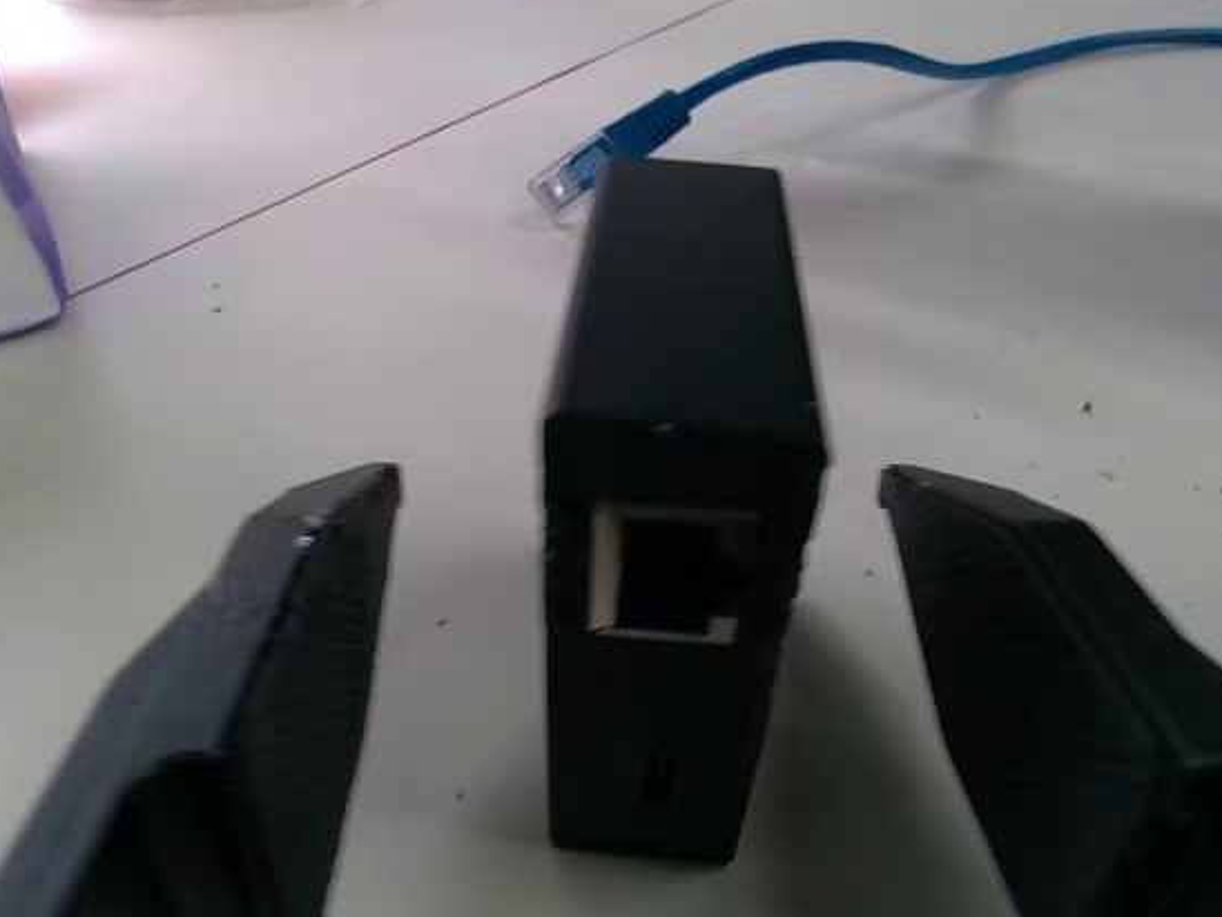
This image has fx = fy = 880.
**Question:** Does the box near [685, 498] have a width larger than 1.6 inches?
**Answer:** no

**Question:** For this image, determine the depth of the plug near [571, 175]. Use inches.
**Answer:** 8.0 inches

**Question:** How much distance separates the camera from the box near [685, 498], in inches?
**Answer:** 2.8 inches

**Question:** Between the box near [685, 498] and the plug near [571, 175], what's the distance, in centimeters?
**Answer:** 14.6 centimeters

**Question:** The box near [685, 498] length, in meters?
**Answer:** 0.082 meters

